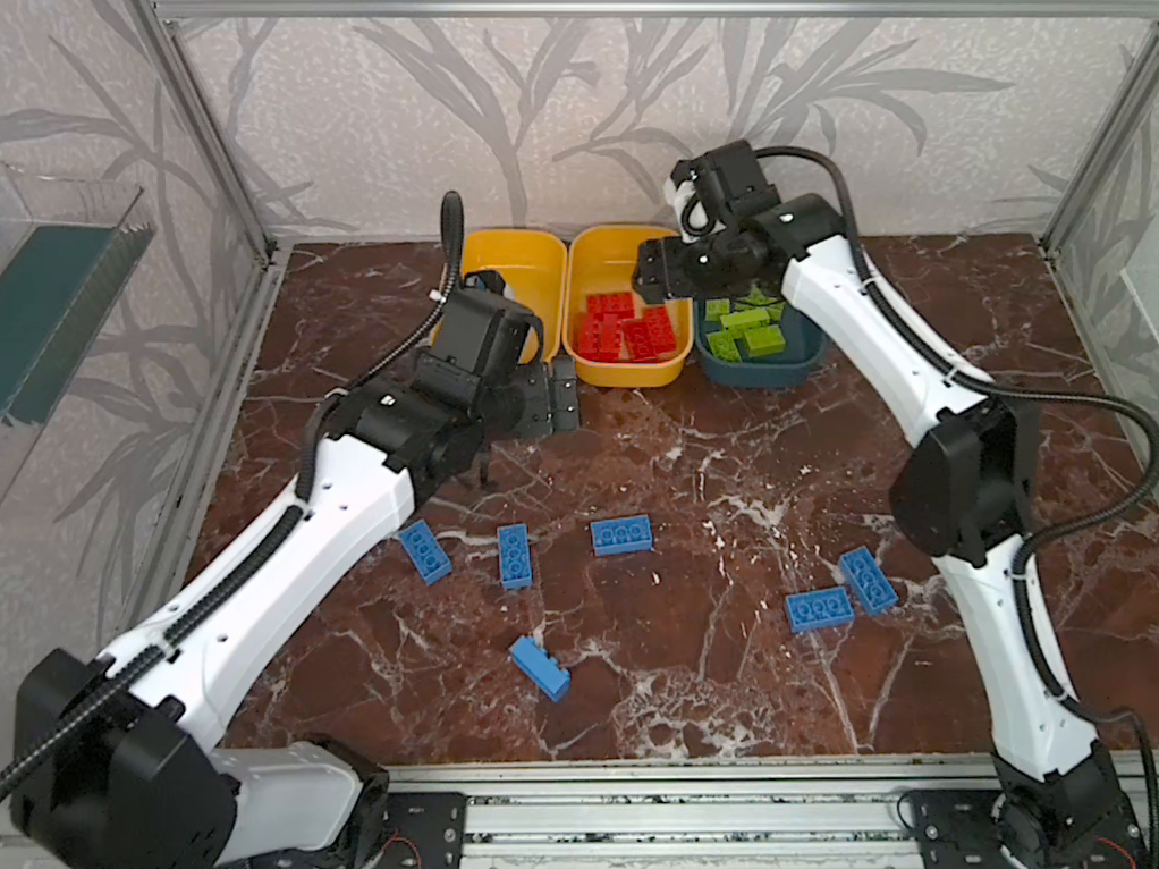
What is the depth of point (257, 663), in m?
0.457
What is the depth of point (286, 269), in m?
1.208
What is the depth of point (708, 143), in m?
1.148
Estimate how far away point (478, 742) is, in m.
0.808
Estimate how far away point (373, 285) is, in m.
1.189
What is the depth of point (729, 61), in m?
1.053
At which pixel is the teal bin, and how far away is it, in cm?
(783, 371), 107.7 cm
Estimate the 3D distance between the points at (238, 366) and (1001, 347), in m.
1.019
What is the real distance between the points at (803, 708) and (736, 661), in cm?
7.7
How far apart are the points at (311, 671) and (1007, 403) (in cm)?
71.0
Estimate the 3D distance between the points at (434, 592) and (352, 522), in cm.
43.9
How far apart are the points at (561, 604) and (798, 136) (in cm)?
68.0
